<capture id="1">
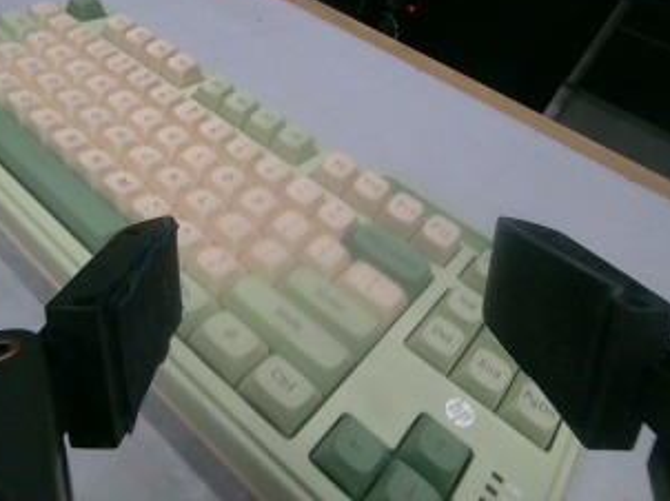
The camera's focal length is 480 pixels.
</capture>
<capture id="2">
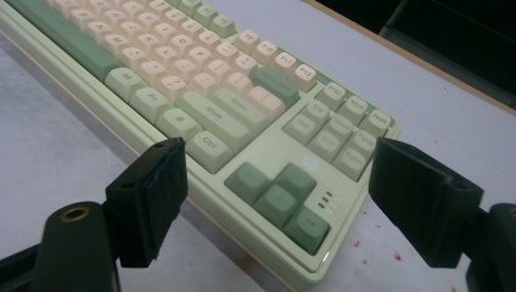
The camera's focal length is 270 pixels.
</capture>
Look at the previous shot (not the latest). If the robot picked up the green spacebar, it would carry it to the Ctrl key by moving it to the right in the frame.
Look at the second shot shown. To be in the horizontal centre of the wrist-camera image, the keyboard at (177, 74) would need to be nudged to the right.
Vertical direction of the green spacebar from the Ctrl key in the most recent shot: up
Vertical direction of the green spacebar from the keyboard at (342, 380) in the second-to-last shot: up
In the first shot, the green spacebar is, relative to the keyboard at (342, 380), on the left.
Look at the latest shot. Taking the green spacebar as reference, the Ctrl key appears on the right side in the photo.
